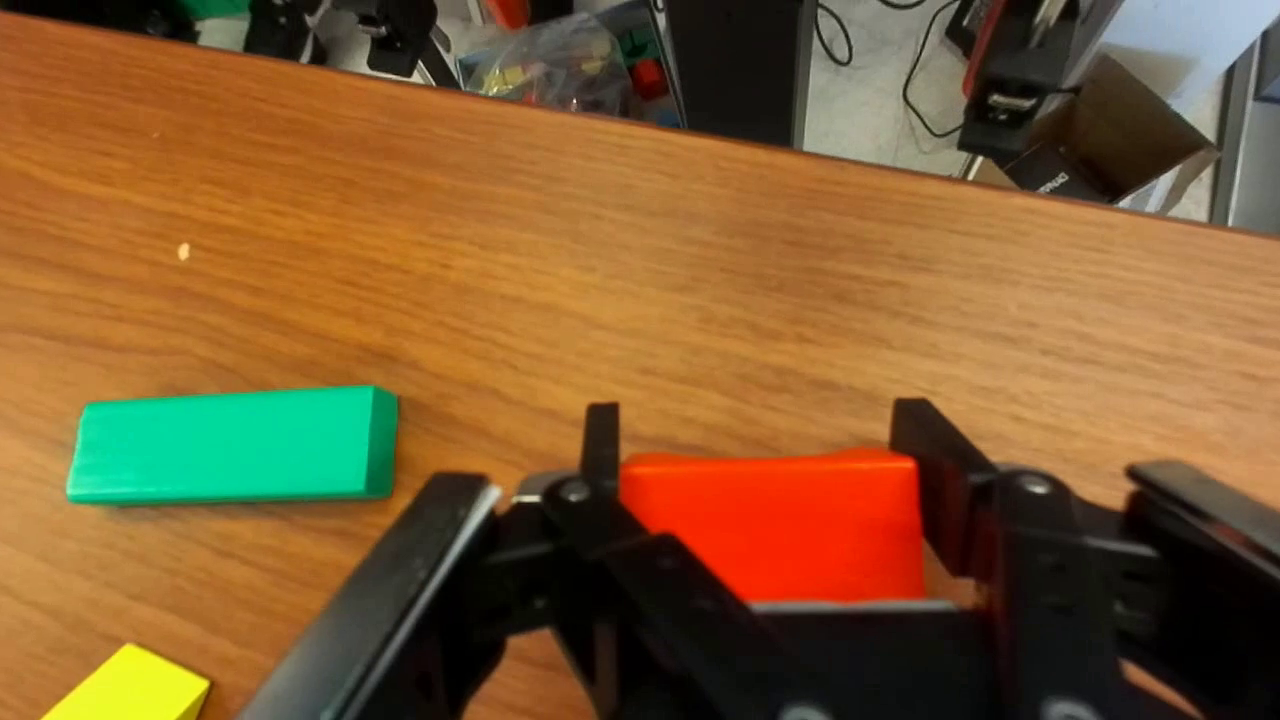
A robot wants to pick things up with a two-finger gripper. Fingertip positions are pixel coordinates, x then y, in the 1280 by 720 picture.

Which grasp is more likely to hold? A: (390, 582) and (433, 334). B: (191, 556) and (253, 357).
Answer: B

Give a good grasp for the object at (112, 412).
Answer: [[227, 545], [255, 366]]

